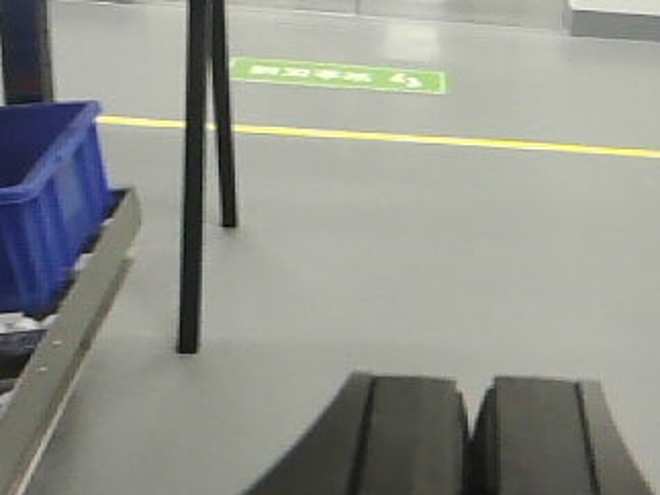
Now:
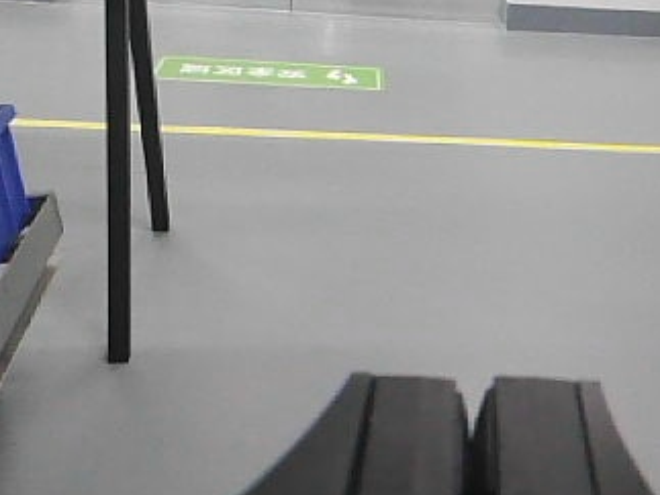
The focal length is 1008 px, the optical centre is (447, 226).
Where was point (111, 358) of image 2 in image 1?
[181, 349]
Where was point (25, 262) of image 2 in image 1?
[106, 253]
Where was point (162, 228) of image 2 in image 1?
[231, 224]
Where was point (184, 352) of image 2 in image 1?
[251, 345]
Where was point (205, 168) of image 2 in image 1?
[273, 167]
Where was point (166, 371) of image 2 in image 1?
[232, 362]
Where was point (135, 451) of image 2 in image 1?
[204, 438]
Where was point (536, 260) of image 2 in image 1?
[596, 265]
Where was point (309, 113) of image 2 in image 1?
[374, 115]
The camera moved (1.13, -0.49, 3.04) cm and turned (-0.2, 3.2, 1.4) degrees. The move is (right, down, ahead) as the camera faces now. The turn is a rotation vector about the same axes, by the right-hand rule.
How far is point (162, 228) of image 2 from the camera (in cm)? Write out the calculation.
Same point in image 1: (231, 224)
Lens distortion: small
With the camera's turn undone = (231, 224) rotated by (0.2, -3.2, -1.4) degrees = (171, 226)
Disparity in x = 171 - 162 = 9 px, too small to triangulate
Estimated depth ≈ 231.8 cm
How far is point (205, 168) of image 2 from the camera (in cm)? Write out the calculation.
Same point in image 1: (273, 167)
Lens distortion: small
With the camera's turn undone = (273, 167) rotated by (0.2, -3.2, -1.4) degrees = (213, 168)
Disparity in x = 213 - 205 = 8 px, too small to triangulate
Estimated depth ≈ 270.2 cm
